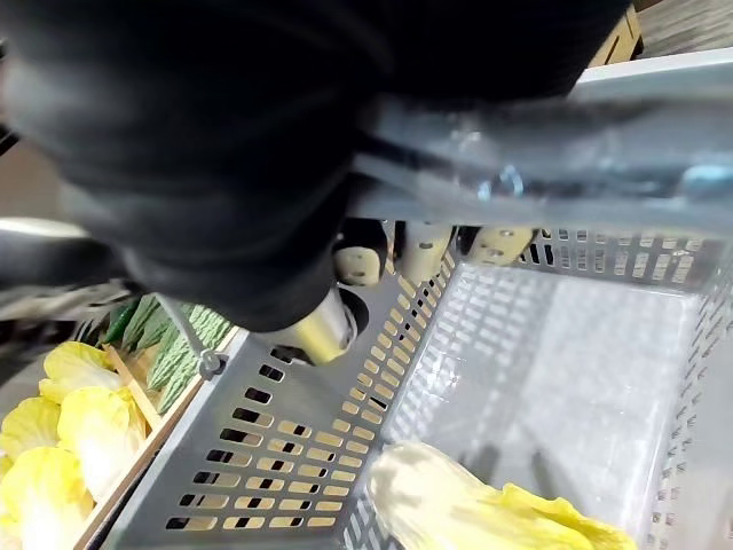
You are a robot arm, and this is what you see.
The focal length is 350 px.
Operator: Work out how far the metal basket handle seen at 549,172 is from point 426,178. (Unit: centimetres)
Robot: 2 cm
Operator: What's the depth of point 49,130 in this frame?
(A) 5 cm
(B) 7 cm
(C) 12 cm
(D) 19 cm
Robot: A
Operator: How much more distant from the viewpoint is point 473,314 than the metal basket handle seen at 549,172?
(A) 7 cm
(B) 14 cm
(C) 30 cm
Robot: C
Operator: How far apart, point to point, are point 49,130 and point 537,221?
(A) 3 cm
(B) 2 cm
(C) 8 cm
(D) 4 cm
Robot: C
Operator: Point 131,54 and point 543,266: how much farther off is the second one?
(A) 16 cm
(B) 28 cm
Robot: B
